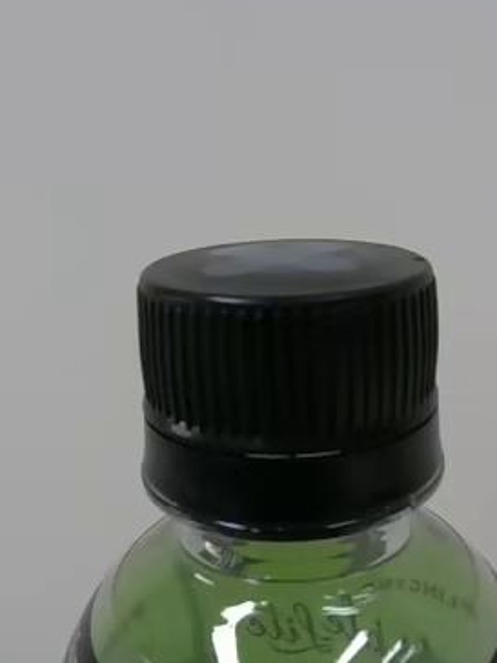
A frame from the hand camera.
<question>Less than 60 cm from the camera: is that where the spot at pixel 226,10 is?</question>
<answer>Yes.</answer>
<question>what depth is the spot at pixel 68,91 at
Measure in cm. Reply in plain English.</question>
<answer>The spot at pixel 68,91 has a depth from the camera of 30.2 cm.</answer>
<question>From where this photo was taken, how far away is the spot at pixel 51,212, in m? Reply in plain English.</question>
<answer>Looking through the camera, the spot at pixel 51,212 is about 0.302 m away.</answer>
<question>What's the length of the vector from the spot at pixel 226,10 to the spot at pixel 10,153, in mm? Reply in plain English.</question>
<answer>The direct distance between the spot at pixel 226,10 and the spot at pixel 10,153 works out to 103 mm.</answer>
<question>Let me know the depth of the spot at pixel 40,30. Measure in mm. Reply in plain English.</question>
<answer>The depth of the spot at pixel 40,30 is 305 mm.</answer>
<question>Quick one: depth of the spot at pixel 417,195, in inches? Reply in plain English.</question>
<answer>Seen from the camera, the spot at pixel 417,195 lies at a depth of 10.4 in.</answer>
